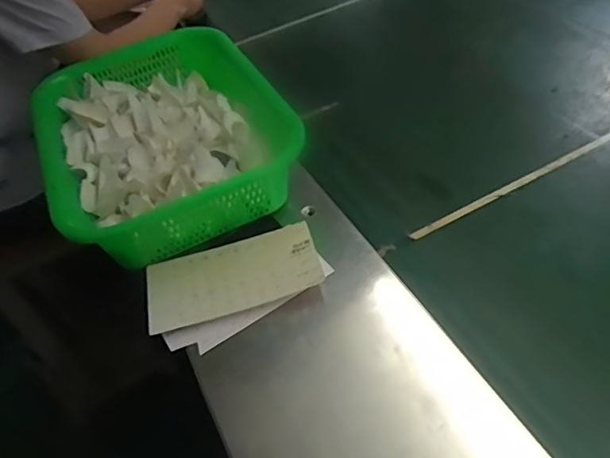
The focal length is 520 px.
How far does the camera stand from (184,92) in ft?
2.639

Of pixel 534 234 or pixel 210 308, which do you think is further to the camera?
pixel 534 234

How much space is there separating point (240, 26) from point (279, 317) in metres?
0.904

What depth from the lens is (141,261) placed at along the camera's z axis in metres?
0.600

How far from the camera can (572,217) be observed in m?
0.622

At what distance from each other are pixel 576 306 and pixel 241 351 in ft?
1.184

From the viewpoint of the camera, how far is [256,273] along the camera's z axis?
57.6 cm

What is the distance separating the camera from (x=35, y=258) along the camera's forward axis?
38.86 inches

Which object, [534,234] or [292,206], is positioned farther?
[292,206]

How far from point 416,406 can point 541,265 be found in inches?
9.42

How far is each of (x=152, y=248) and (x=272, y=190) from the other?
0.155 metres

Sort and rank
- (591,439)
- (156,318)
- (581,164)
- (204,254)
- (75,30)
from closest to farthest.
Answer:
(591,439) < (156,318) < (204,254) < (581,164) < (75,30)

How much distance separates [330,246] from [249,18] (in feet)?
2.718

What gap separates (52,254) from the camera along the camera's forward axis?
99.8 centimetres

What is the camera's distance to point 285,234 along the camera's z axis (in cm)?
60.8

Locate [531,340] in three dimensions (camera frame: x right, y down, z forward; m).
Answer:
(0.235, 0.116, 0.533)

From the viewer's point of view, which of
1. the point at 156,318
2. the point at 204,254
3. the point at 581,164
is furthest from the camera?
the point at 581,164

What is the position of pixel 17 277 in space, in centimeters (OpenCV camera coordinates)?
(-56.2, 9.4, 100.8)

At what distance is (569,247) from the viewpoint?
59.7cm

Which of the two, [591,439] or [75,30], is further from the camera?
[75,30]

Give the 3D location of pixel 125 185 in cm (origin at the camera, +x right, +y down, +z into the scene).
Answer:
(-22.4, -5.4, 64.0)

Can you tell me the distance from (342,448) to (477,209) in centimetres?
34.9

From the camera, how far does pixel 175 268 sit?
59.6 centimetres
